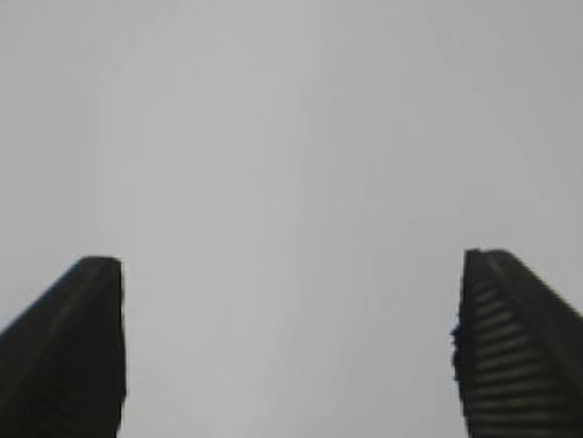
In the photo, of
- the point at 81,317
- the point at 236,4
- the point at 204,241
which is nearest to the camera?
the point at 81,317

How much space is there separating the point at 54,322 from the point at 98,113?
1.107 ft

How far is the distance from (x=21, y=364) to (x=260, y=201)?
1.006ft

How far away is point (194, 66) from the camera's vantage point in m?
0.438

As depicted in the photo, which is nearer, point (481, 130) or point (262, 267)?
point (262, 267)

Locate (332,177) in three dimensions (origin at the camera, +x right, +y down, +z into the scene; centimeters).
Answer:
(2.0, -2.0, 40.2)

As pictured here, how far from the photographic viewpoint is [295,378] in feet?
1.152

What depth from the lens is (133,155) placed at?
40.8cm

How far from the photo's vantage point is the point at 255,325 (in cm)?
36.3

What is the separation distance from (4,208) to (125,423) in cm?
12.1

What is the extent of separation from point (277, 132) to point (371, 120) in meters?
0.049

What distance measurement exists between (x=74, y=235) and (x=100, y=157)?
44 mm

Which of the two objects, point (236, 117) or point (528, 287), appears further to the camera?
point (236, 117)

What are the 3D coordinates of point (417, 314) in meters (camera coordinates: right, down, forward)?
(0.055, 0.041, 0.366)

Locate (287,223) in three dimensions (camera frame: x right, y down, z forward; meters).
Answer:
(-0.002, 0.002, 0.389)

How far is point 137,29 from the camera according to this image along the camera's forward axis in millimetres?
452

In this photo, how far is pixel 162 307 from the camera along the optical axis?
36.7 cm

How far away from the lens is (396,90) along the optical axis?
1.413 feet

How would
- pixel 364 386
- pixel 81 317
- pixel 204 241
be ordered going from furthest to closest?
pixel 204 241
pixel 364 386
pixel 81 317

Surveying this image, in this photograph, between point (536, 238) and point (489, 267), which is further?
point (536, 238)

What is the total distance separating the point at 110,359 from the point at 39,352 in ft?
0.072

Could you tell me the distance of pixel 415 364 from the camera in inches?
13.95

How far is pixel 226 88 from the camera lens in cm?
43.1
